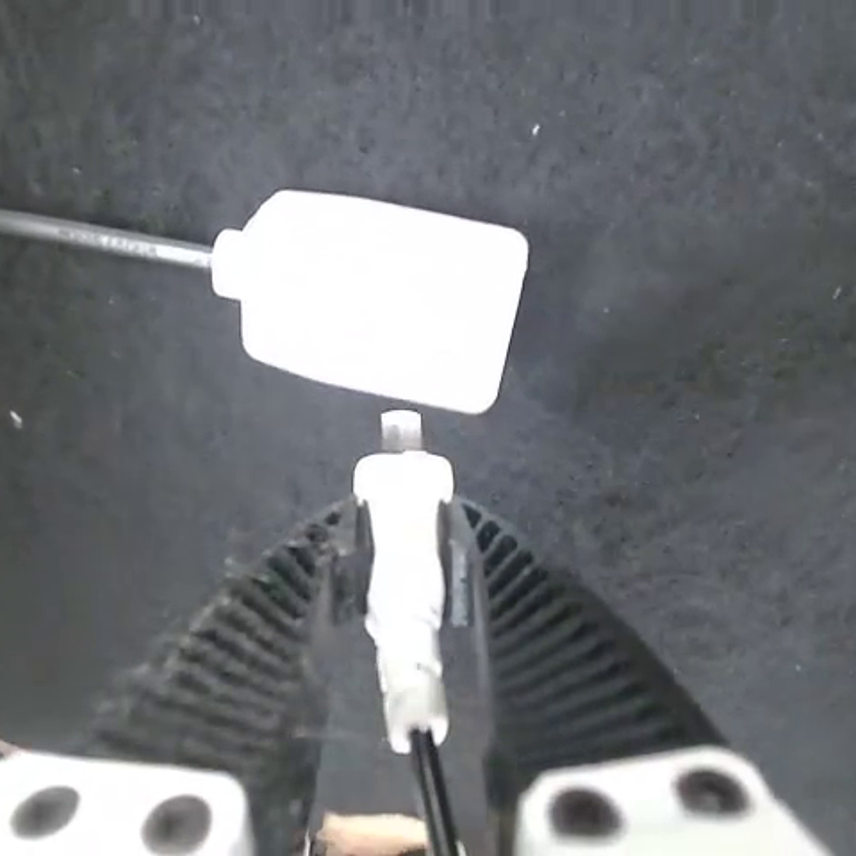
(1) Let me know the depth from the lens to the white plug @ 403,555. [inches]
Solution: It's roughly 4.9 in from the lens.
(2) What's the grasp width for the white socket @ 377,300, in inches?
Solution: Approximately 1.4 in.
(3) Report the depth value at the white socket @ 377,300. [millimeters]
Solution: Looks like 140 mm.
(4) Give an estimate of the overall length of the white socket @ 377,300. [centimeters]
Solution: Roughly 5.7 cm at its longest.
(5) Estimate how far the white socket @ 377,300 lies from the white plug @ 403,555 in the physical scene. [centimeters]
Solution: They're about 4.5 cm apart.
